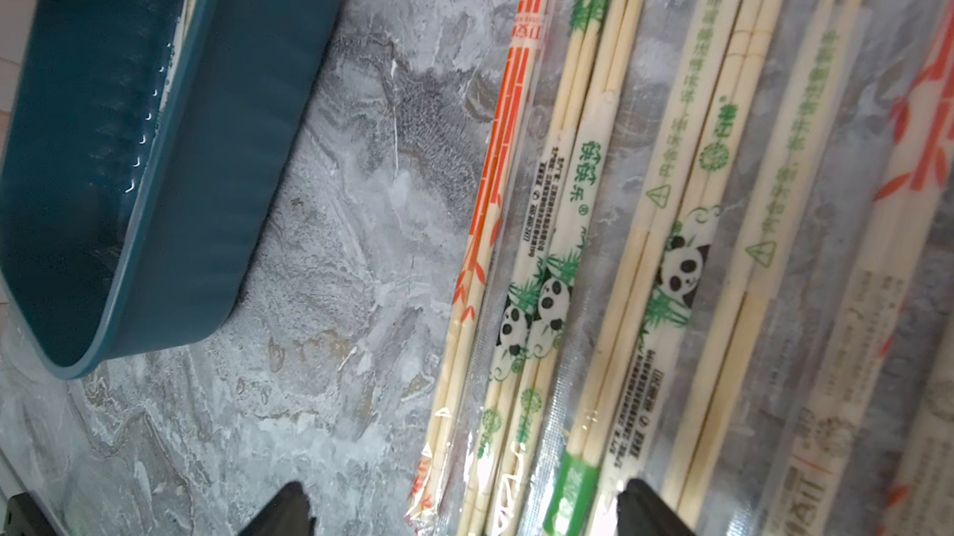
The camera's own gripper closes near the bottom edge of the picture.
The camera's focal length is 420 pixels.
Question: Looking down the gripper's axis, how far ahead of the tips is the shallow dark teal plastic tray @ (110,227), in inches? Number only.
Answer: 8.0

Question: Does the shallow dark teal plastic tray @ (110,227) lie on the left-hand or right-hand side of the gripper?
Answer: left

